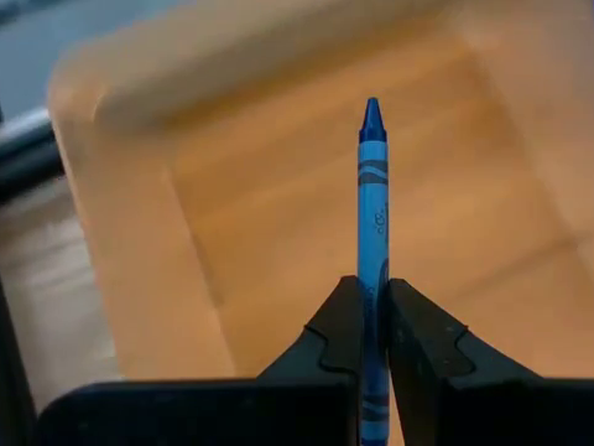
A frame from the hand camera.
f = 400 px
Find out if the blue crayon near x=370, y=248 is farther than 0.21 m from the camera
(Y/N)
N.
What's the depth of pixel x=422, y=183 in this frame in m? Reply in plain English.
Pixel x=422, y=183 sits about 0.185 m away.
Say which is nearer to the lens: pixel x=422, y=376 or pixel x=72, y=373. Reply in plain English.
Pixel x=422, y=376, by the look of it.
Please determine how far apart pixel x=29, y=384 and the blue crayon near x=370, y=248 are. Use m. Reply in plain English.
I get 0.187 m.
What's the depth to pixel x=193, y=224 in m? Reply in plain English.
Estimated at 0.198 m.
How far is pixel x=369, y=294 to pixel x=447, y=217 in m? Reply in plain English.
Straight line: 0.103 m.
